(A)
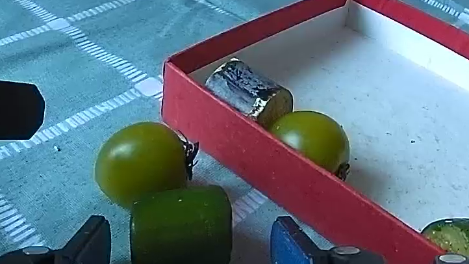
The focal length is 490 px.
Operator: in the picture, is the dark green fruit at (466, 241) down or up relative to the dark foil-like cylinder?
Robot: down
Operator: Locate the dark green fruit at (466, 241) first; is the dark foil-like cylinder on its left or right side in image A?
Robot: left
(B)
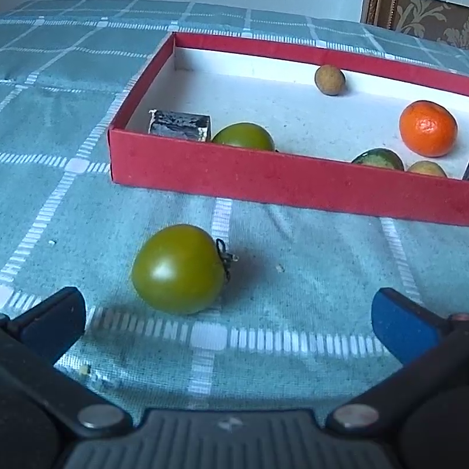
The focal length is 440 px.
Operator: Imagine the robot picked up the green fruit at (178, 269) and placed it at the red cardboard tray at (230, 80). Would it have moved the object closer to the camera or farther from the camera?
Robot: farther
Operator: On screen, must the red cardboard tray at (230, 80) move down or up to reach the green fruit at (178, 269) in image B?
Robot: down
